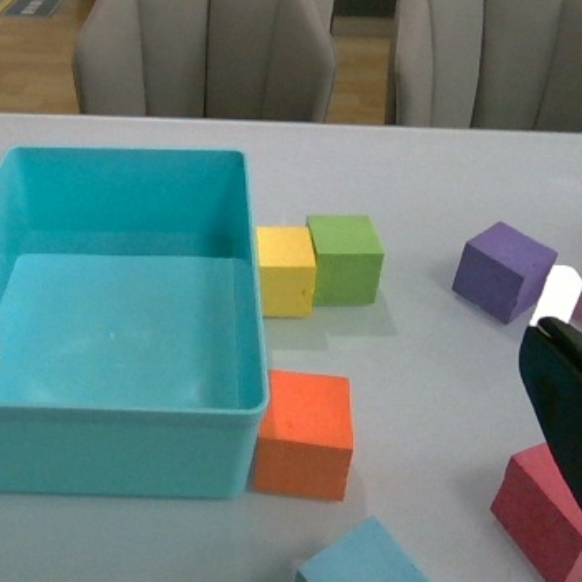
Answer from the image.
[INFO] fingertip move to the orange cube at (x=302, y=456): 6 cm to the right / 28 cm down / 20 cm forward
